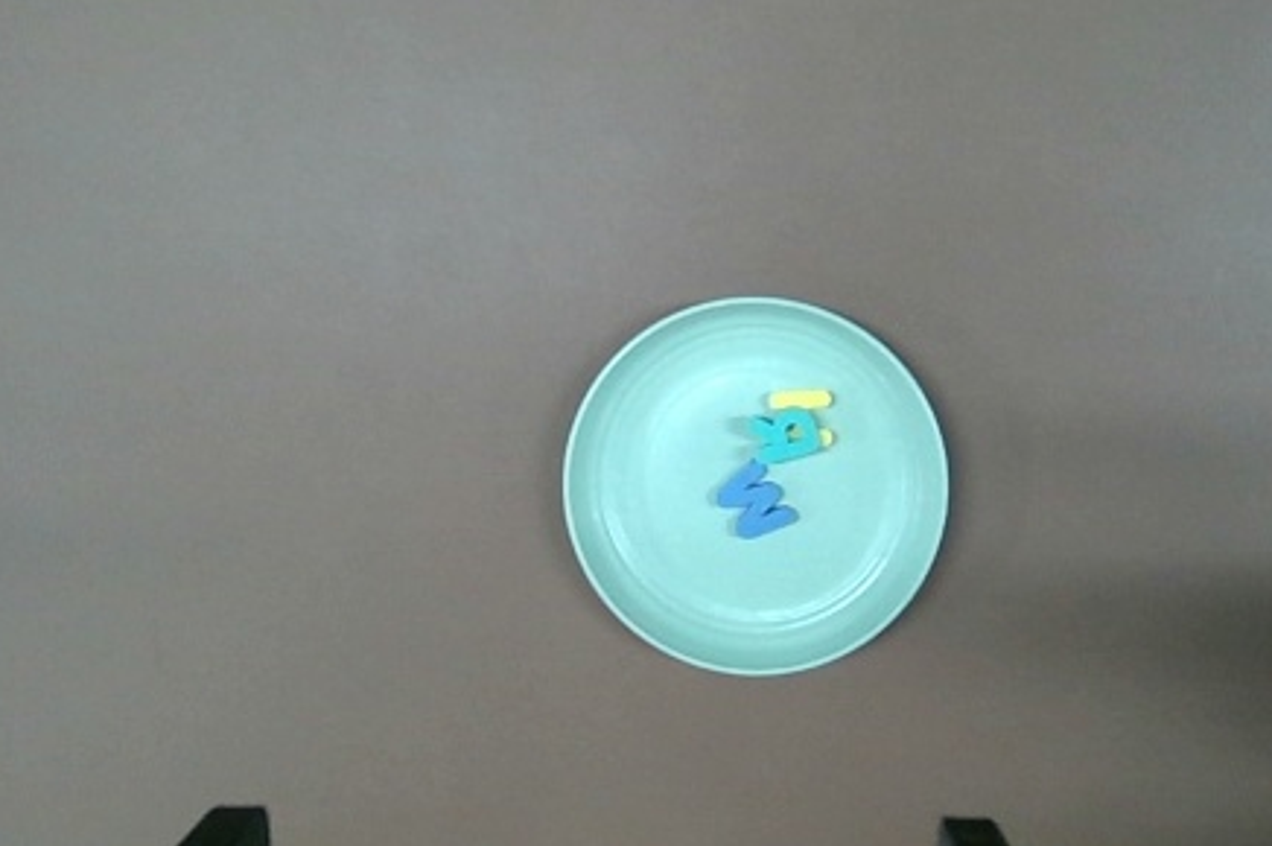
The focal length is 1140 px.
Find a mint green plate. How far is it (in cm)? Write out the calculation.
Position in the image: (780, 602)
Edges: (564, 485), (946, 485)
Span in the image = 946 - 564 = 382 px
Actual span ≈ 19.9 cm
Depth = focal length × actual span / span in the image = 1140 × 19.9 / 382 = 59.4 cm
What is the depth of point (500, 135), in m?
0.602
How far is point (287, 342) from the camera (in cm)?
63.0
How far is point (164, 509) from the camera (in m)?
0.650
